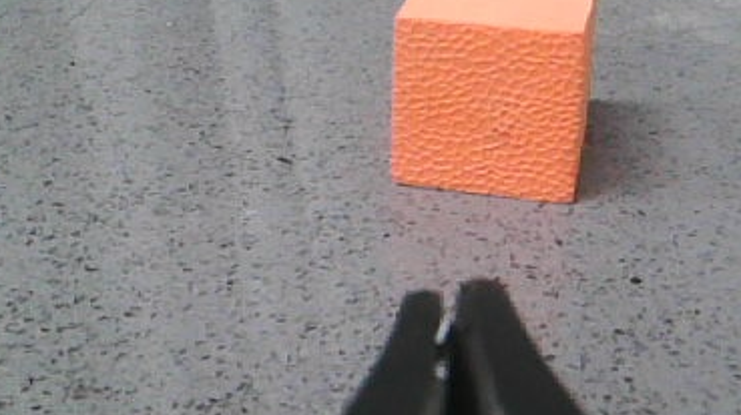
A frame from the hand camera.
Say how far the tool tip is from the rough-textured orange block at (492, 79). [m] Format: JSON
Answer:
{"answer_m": 0.191}
